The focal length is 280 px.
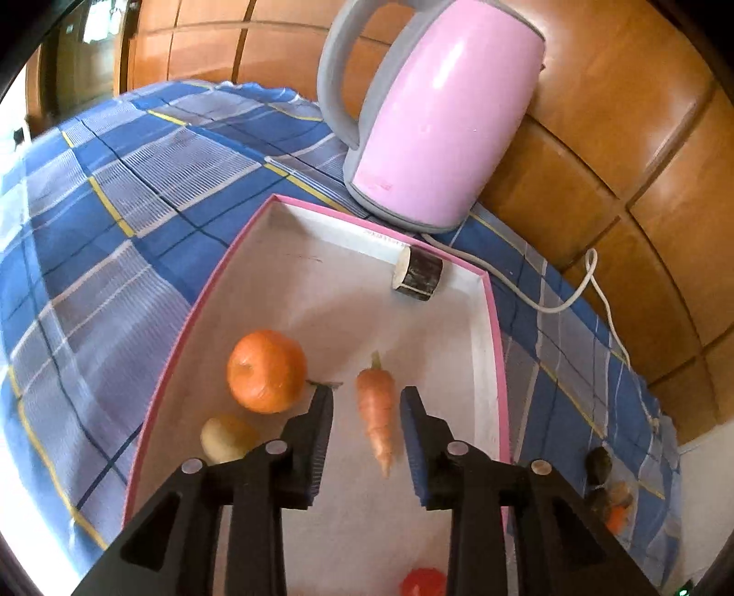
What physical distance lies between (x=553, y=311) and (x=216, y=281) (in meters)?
0.320

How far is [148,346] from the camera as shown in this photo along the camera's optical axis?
129mm

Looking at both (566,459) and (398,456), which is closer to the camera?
(398,456)

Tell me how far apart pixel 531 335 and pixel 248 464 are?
0.275 metres

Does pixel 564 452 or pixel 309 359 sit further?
pixel 564 452

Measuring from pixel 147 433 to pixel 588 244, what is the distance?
52.3 centimetres

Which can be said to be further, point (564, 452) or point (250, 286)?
point (564, 452)

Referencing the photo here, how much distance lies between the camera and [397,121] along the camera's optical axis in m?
0.187

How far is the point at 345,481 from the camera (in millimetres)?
132

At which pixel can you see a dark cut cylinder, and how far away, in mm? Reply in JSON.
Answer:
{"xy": [418, 274], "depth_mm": 190}

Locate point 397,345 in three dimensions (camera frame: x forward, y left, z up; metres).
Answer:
(0.188, -0.021, -0.018)

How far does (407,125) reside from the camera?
0.186m

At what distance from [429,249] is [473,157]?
96mm

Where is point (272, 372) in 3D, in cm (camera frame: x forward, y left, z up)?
(11.8, 4.1, -2.3)

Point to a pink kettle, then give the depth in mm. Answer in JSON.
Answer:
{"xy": [436, 124], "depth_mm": 179}

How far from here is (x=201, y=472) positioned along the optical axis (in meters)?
0.058

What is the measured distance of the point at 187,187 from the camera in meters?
0.211

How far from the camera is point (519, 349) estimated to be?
0.761 feet

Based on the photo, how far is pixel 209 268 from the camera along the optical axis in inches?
6.77

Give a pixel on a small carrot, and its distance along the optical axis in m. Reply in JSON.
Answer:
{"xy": [377, 408], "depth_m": 0.145}
